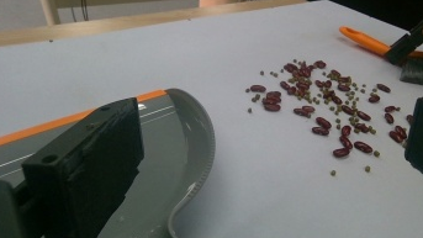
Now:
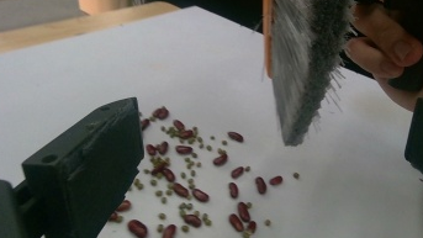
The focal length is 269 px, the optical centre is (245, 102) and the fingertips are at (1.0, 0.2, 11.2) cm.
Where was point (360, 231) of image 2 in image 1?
out of view
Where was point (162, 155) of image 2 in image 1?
[328, 88]
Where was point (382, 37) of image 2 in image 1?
out of view
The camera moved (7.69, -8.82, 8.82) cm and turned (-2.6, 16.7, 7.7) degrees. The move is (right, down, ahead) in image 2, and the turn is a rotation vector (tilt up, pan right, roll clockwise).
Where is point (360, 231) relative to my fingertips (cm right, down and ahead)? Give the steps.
Match in image 1: out of view, so can't triangulate
Depth by eye ~ 22.7 cm
Right of the camera = (x - centre x) * depth / focal length = (360 - 245) * 22.7 / 269 = 9.7 cm
Down from the camera = (y - centre y) * depth / focal length = (231 - 102) * 22.7 / 269 = 10.9 cm
From the fingertips = (right, down, depth) - fingertips = (9.7, 10.9, 22.7) - (1.0, 0.2, 11.2) = (8.7, 10.7, 11.5) cm
Between the fingers? no
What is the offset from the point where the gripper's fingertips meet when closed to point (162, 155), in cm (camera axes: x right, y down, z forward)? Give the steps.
Match in image 1: (328, 88)
Lens distortion: small
Without the rotation = (328, 88) rotated by (2.6, -16.7, -7.7) degrees = (244, 71)
Shift in y = 71 - 155 = -84 px
Pixels from centre = 71 - 102 = -31 px
Depth = (focal length * move down - pixels from centre * move ahead) / shift = (269 * (-8.82) - (-31) * 8.82) / (-84) = (-2372.58 - (-273.42)) / (-84) = -2099.16 / (-84) = 25.0 cm
Right of the camera = (x - centre x) * depth / focal length = (162 - 245) * 25.0 / 269 = -7.7 cm
Down from the camera = (y - centre y) * depth / focal length = (155 - 102) * 25.0 / 269 = 4.9 cm
From the fingertips = (right, down, depth) - fingertips = (-7.7, 4.9, 25.0) - (1.0, 0.2, 11.2) = (-8.7, 4.7, 13.8) cm
Between the fingers? no
